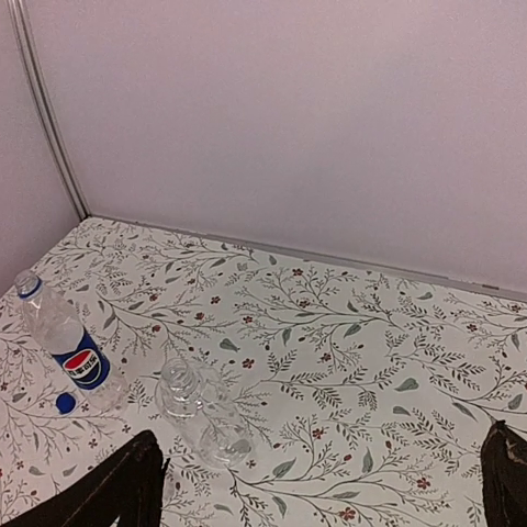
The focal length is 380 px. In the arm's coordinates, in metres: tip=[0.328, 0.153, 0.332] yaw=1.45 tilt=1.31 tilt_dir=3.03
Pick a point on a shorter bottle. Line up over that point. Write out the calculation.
Shorter bottle: at (53, 323)
Where the gripper would land: below the picture
Gap right in the picture ≈ -0.288 m
Gap up in the picture ≈ 0.173 m
Picture right, in the arm's axes = (cos(yaw), sin(yaw)) = (cos(1.45), sin(1.45)) = (0.121, 0.993)
Picture up, in the arm's axes = (-sin(yaw), cos(yaw)) = (-0.993, 0.121)
Move = gap right · picture right + gap up · picture up = -0.288 · (0.121, 0.993) + 0.173 · (-0.993, 0.121) = (-0.207, -0.265) m
Goal = tip + move = (0.328, 0.153) + (-0.207, -0.265) = (0.121, -0.112) m
Length of the move = √((-0.207)² + (-0.265)²) = 0.336 m
Already lined up (within 0.02 m)? 0.336 ≥ 0.02, so no
